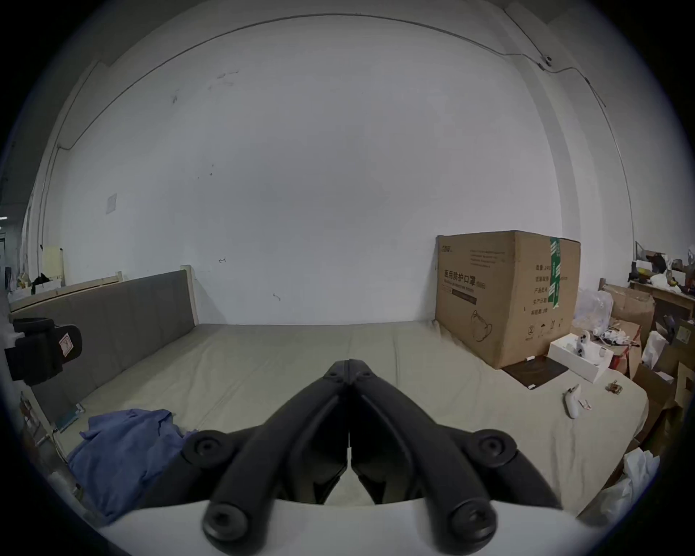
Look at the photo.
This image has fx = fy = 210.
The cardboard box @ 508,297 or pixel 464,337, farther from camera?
pixel 464,337
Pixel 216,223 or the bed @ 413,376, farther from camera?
pixel 216,223
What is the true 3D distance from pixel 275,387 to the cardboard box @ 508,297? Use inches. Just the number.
32.0
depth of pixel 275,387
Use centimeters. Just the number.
56.2
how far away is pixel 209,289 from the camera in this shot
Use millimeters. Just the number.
1078
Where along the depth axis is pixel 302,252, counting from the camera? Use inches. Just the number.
42.4
